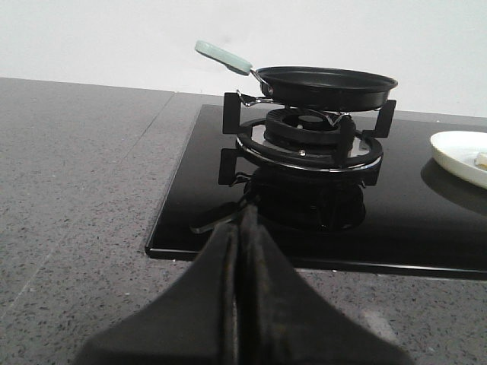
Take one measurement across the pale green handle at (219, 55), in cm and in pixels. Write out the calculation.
Physical size ≈ 6.3 cm
Opposite edges: (196, 44), (250, 71)
Size in pixels = √((250 − 196)² + (71 − 44)²) = 60 px
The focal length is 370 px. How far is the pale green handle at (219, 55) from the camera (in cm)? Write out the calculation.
Depth = focal length × physical size / size in pixels = 370 × 6.3 / 60 = 38.9 cm
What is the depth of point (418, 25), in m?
0.679
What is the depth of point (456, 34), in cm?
68.7
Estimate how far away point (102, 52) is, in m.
0.688
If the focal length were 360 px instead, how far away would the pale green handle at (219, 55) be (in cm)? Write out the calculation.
Depth = focal length × physical size / size in pixels = 360 × 6.3 / 60 = 37.8 cm
